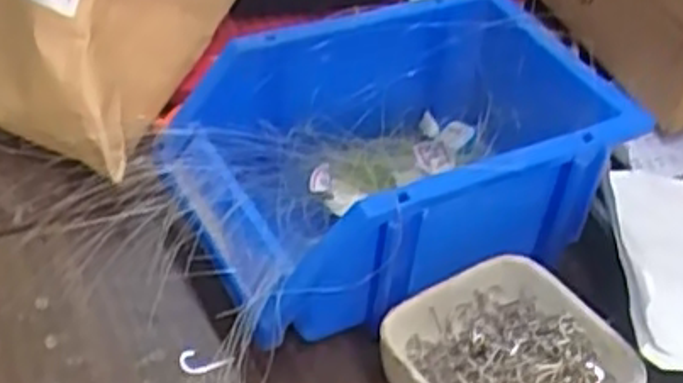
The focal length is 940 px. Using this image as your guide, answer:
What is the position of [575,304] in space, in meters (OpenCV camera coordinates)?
(0.094, 0.045, 0.376)

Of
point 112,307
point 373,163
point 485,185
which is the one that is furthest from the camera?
point 373,163

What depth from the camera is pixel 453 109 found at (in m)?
0.478

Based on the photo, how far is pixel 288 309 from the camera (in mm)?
352

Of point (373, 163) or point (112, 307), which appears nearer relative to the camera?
point (112, 307)

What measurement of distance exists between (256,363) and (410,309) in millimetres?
67

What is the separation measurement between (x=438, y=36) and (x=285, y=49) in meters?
0.079

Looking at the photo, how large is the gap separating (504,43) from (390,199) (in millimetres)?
146

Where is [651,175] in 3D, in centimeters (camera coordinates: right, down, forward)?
(16.0, -0.8, 48.1)

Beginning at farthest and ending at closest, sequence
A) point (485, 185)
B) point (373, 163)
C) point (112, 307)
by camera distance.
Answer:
point (373, 163), point (112, 307), point (485, 185)

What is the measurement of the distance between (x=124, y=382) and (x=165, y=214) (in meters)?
0.068

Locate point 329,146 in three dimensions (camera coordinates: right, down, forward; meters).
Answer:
(-0.005, -0.021, 0.431)

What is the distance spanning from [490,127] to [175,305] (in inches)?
7.18

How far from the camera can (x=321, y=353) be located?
0.388 m

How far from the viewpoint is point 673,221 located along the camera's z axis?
449 mm

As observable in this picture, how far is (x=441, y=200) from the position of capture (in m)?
0.350

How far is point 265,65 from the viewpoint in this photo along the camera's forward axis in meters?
0.414

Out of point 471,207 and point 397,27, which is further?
point 397,27

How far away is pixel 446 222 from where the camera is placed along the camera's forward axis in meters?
0.361

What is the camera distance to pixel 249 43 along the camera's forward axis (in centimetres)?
40.8

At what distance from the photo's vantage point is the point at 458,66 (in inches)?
18.32

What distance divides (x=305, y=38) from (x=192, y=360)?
146mm

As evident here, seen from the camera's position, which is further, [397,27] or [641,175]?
[641,175]
